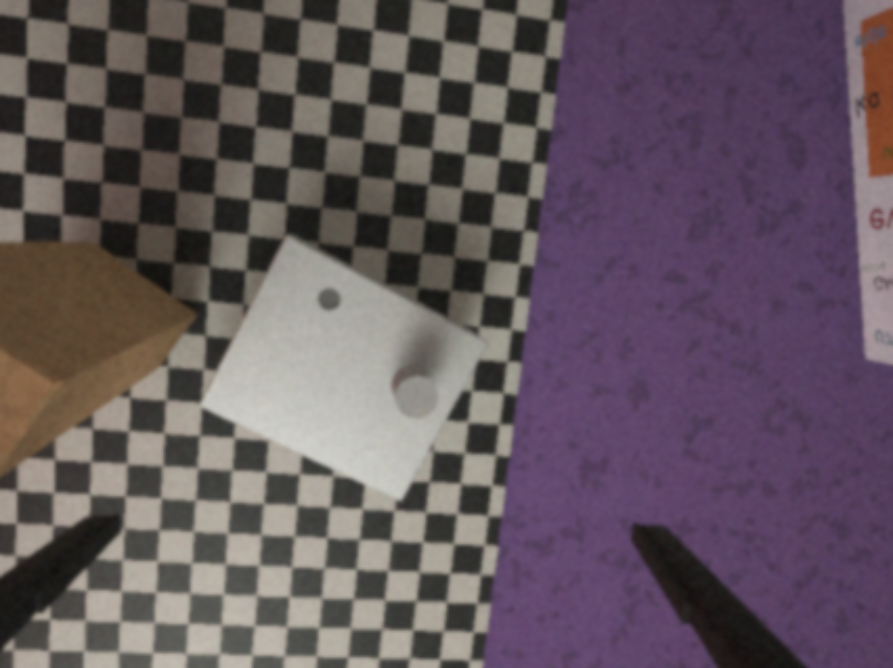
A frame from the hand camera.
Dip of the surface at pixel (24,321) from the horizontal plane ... 90 degrees
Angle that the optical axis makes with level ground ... 78 degrees
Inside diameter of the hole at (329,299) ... 0.6 centimetres
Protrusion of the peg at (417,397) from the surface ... 1.6 centimetres
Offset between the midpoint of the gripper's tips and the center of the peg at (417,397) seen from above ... 2.3 centimetres
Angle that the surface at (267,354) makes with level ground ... 0 degrees
